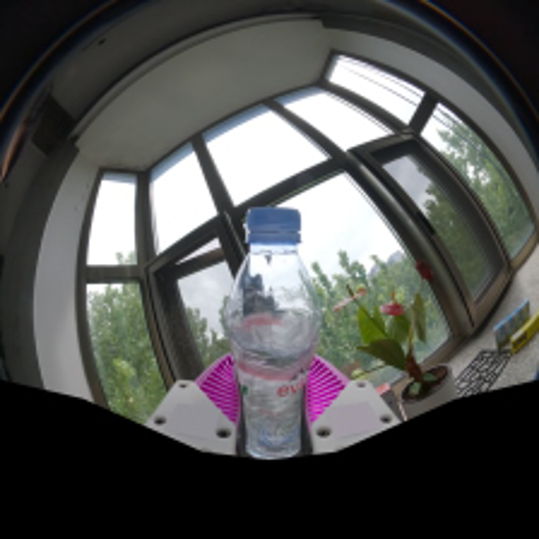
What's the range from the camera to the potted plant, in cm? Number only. 52.0
